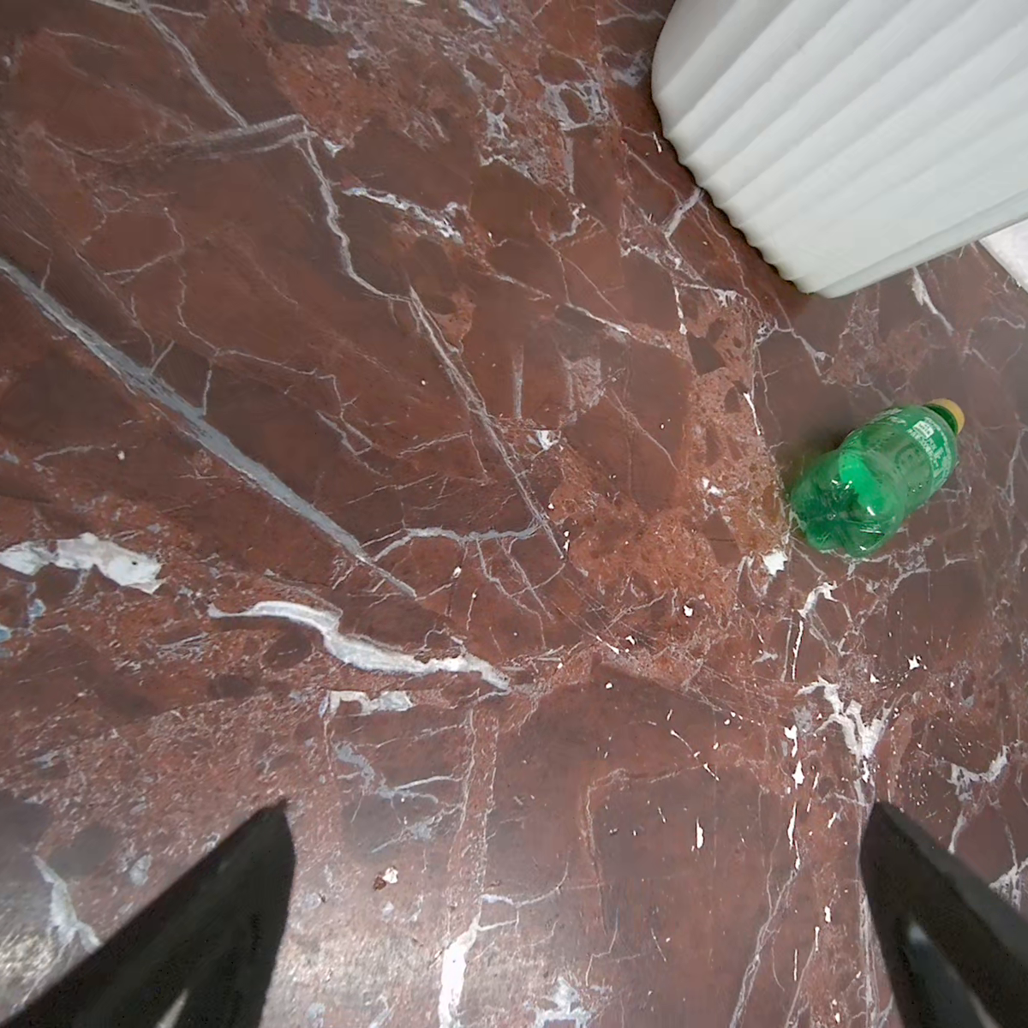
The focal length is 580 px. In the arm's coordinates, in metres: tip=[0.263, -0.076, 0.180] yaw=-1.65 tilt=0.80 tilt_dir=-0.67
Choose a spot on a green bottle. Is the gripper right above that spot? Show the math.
Green bottle: pixel (879, 476)
Where the gripper would land: (364, 711)
Offset right in the picture ≈ 0.277 m
Offset up in the picture ≈ 0.112 m
Picture right, in the arm's axes = (cos(yaw), sin(yaw)) = (cos(-1.65), sin(-1.65)) = (-0.079, -0.997)
Picture up, in the arm's axes = (-sin(yaw), cos(yaw)) = (0.997, -0.079)
Move = offset right * picture right + offset up * picture up = 0.277 * (-0.079, -0.997) + 0.112 * (0.997, -0.079) = (0.090, -0.285) m
Target = tip + move = (0.263, -0.076) + (0.090, -0.285) = (0.353, -0.361) m
Distance to move = sqrt(0.090^2 + (-0.285)^2) = 0.299 m
Lined up (within 0.02 m)? 0.299 >= 0.02, so no
